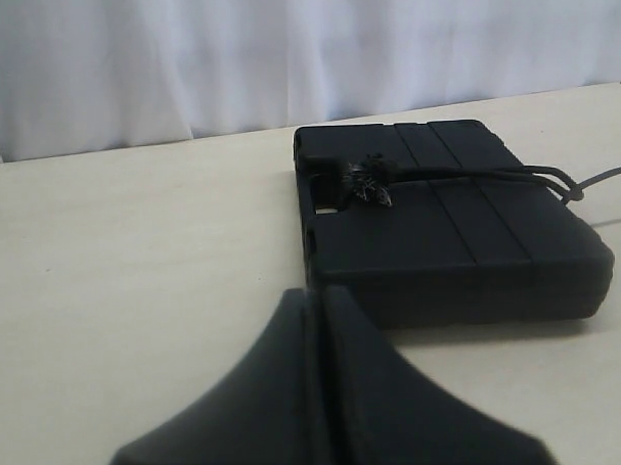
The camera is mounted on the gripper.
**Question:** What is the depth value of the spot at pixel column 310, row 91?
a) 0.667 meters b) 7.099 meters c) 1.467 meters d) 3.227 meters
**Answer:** a

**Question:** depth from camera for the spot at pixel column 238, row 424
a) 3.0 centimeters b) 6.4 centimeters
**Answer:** b

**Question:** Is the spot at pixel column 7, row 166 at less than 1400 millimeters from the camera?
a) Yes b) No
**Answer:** a

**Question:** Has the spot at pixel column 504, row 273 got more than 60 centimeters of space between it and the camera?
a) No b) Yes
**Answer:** a

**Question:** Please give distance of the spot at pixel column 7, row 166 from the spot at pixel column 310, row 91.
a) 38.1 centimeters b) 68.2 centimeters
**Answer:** a

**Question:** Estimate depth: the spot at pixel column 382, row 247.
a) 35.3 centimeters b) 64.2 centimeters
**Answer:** a

